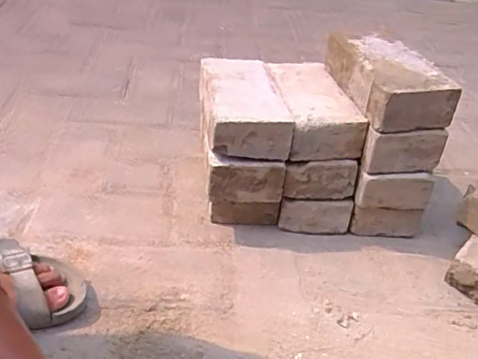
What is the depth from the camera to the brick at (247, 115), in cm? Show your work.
Edge pixels: (246, 59), (246, 157)
True span across the view ≈ 14.4 cm
Span in pixels = 157 - 59 = 98 px
Focal length ≈ 490 px
Distance from the camera = focal length × true span / span in pixels = 490 × 14.4 / 98 = 72.0 cm
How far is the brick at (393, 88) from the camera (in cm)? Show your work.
Edge pixels: (324, 63), (460, 99)
True span across the view ≈ 20.1 cm
Span in pixels = √((460 - 324)² + (99 - 63)²) = 141 px
Distance from the camera = focal length × true span / span in pixels = 490 × 20.1 / 141 = 69.9 cm
